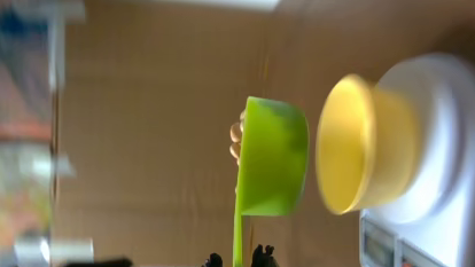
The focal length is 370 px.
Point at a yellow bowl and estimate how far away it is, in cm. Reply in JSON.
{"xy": [371, 139], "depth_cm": 27.2}
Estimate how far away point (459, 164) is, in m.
0.26
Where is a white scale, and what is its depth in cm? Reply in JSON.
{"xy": [421, 233], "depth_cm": 30.5}
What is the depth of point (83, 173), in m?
1.10
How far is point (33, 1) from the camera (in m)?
1.05
